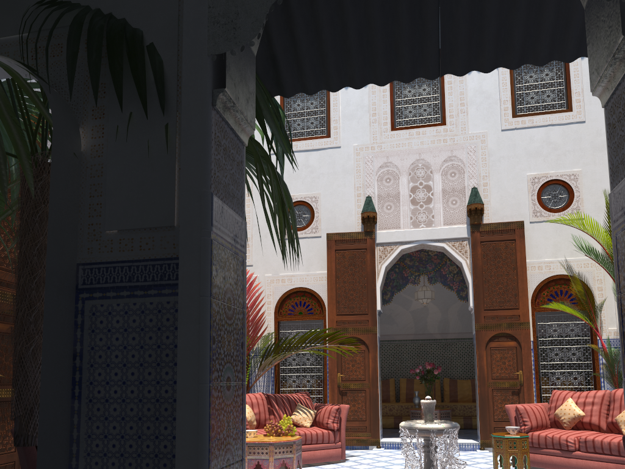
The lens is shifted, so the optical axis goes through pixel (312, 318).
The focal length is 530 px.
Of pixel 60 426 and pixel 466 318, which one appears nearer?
pixel 60 426

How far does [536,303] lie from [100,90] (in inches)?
204

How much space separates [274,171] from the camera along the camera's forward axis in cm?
186

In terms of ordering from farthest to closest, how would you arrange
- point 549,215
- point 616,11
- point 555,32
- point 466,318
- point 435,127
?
point 466,318 → point 435,127 → point 549,215 → point 555,32 → point 616,11

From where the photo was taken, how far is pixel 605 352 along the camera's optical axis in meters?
4.98

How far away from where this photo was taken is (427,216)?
6242 mm

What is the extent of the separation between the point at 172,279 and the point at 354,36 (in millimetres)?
1349

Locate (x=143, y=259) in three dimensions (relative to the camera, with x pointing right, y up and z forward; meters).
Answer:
(-0.57, 0.20, 1.79)

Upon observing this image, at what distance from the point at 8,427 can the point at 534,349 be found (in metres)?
5.01

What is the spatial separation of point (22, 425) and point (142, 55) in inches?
61.0

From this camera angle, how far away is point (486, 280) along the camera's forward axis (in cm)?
596

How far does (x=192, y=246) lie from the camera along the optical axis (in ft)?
4.72

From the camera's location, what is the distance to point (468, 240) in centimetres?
611

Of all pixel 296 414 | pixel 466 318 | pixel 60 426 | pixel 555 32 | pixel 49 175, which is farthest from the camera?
pixel 466 318

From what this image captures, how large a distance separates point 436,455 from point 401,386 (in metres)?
4.75

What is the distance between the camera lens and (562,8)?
2.13 m

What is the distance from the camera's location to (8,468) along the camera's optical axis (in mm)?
3585

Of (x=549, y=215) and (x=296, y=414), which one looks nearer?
(x=296, y=414)

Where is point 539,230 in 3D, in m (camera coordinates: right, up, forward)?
(2.54, 0.99, 5.96)

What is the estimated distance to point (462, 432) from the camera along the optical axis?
23.1 ft

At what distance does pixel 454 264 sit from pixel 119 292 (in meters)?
5.20

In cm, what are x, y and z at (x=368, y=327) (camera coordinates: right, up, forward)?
(65, -10, 617)

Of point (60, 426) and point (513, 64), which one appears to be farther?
point (513, 64)
